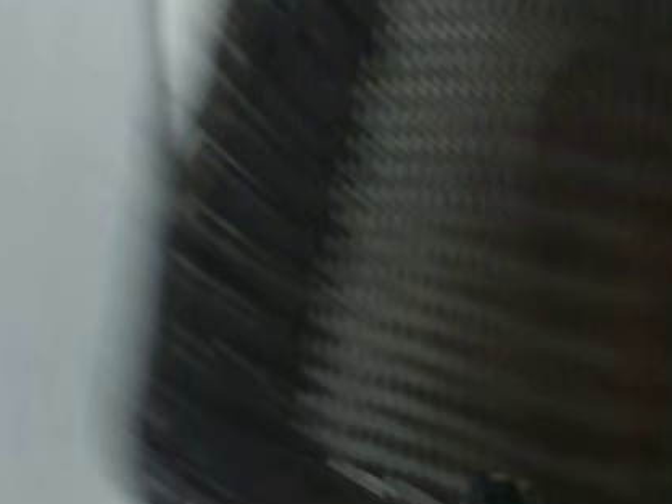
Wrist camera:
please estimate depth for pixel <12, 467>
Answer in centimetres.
Pixel <12, 467> has a depth from the camera of 47.1 cm.
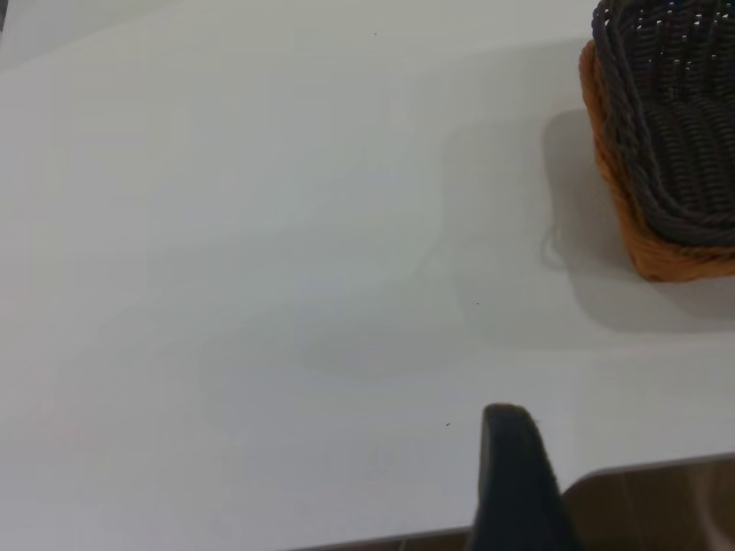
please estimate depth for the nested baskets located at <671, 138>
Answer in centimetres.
The nested baskets located at <671, 138> has a depth from the camera of 48.8 cm.
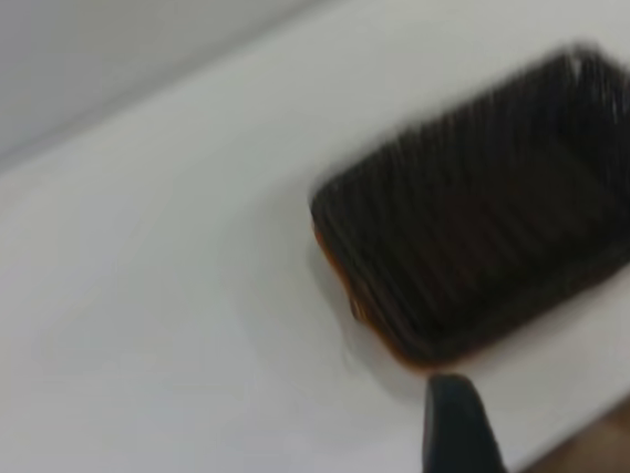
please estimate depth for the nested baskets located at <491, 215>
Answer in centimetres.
The nested baskets located at <491, 215> has a depth from the camera of 62.5 cm.
